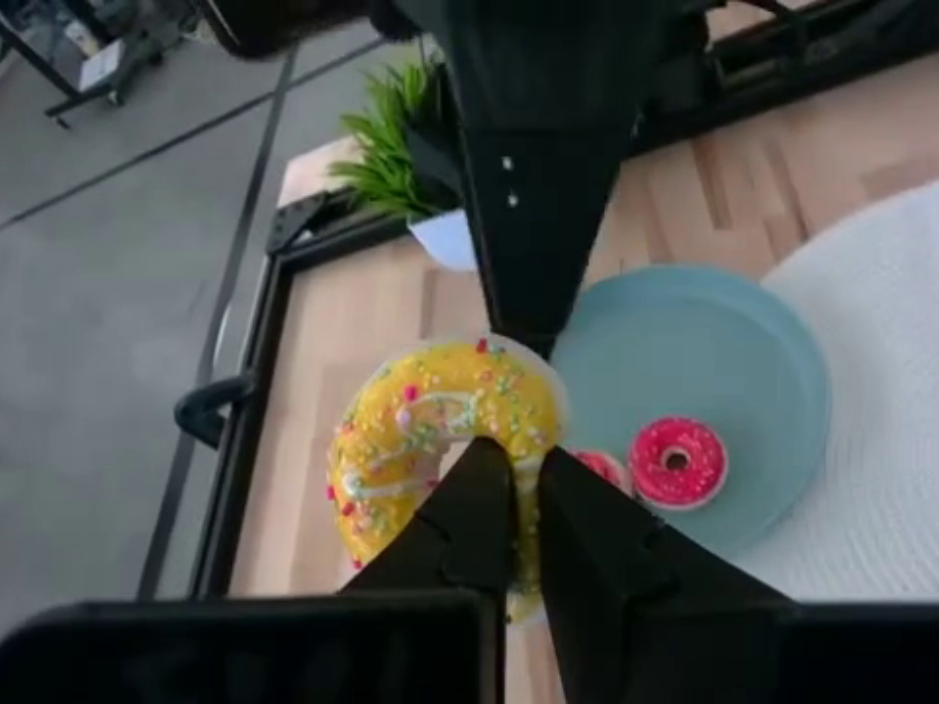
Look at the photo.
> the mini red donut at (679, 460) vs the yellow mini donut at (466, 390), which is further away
The mini red donut
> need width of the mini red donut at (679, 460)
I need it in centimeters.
4.7 cm
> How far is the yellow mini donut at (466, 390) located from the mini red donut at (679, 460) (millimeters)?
257 mm
